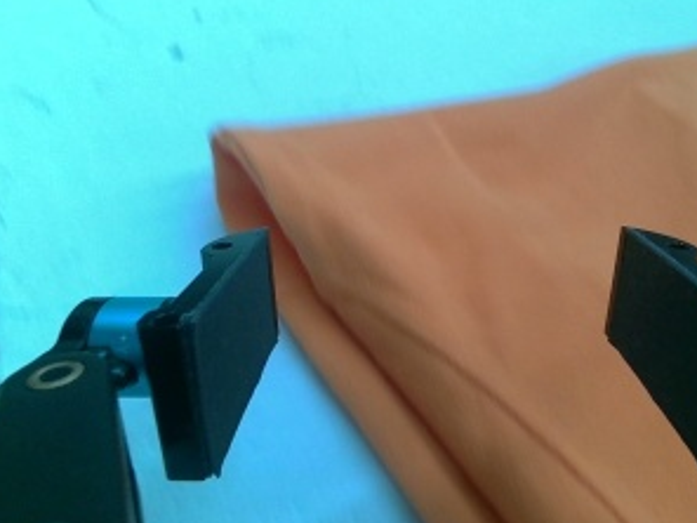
Input: If you measured from the camera, how much farther would point column 594, row 201 be than point column 57, row 255?
[1] 45 mm
[2] 74 mm
[3] 28 mm
[4] 121 mm
Output: 1
Input: please estimate depth for point column 335, row 510
[1] 77 mm
[2] 123 mm
Output: 2
Input: Is point column 147, row 488 in front of point column 443, row 203, as seen from the camera?
[1] Yes
[2] No
Output: 1
Input: Taking point column 542, row 498 as the closer one, how much farther is point column 147, row 265?
[1] 56 mm
[2] 27 mm
Output: 1
Input: Length of the straight line joining point column 542, row 498 and point column 147, row 265?
[1] 124 mm
[2] 73 mm
[3] 209 mm
Output: 1
